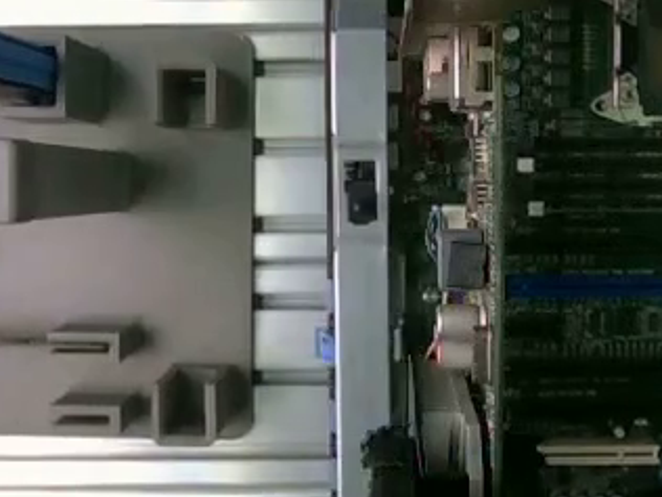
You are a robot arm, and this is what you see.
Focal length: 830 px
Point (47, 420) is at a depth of 44 cm.
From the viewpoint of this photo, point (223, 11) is 42 cm away.
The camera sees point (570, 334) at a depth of 40 cm.
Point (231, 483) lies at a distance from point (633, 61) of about 30 cm.
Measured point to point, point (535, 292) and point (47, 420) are 26 cm apart.
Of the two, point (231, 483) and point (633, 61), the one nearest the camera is point (633, 61).
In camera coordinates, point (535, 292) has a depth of 40 cm.
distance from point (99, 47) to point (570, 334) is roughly 28 cm
